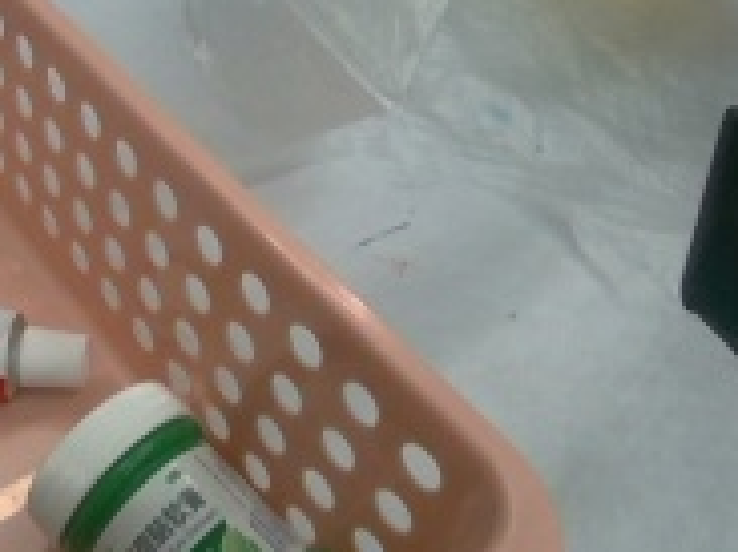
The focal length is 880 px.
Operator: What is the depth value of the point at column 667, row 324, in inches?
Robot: approx. 11.5 in
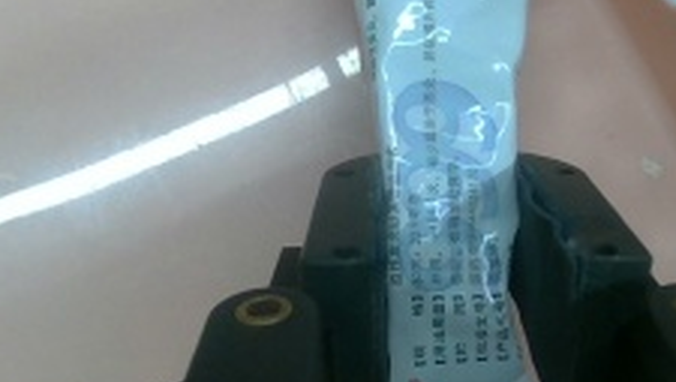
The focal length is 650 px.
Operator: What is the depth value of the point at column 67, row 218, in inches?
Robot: approx. 4.8 in
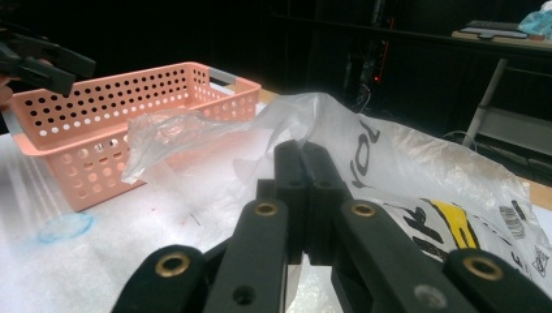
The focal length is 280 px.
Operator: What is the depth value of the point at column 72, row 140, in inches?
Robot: approx. 17.3 in
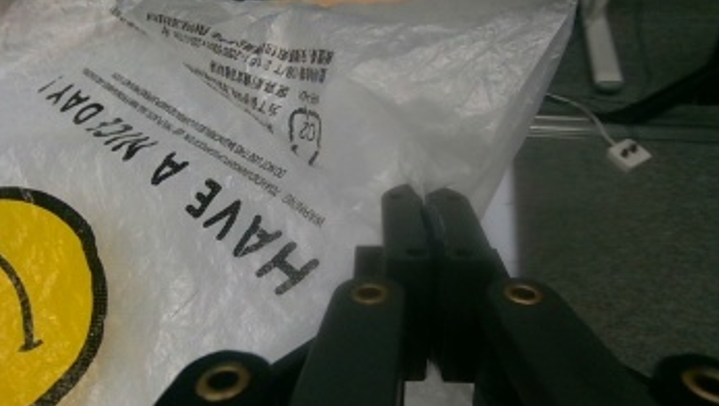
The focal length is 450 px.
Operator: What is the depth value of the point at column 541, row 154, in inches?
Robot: approx. 46.2 in
